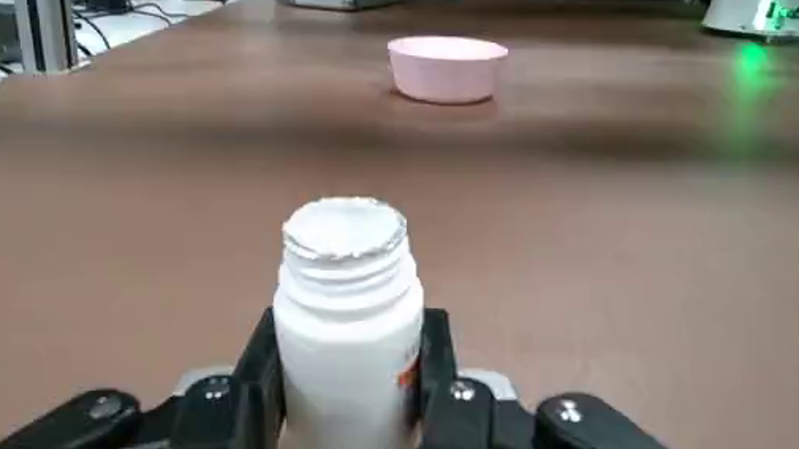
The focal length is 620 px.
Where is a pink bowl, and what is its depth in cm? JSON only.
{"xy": [439, 68], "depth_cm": 56.7}
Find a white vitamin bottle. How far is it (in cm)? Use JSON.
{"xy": [350, 290], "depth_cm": 12.3}
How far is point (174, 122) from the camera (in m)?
0.507
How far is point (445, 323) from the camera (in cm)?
14.0
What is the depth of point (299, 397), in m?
0.131
